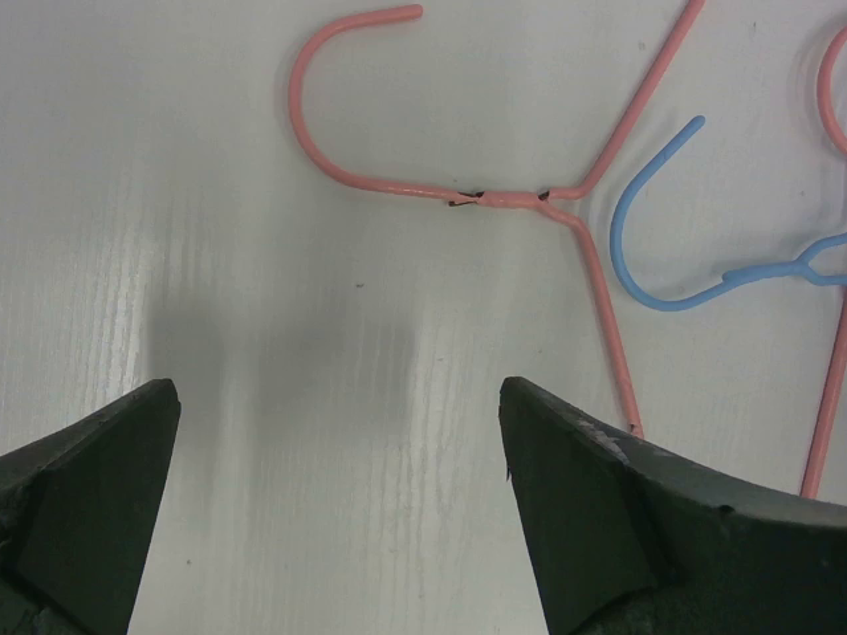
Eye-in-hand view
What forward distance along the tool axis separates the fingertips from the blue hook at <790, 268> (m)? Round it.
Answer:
Approximately 0.07 m.
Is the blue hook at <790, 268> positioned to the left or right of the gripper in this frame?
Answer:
Right.
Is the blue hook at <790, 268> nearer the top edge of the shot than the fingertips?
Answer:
Yes.
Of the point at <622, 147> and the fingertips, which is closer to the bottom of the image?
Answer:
The fingertips.
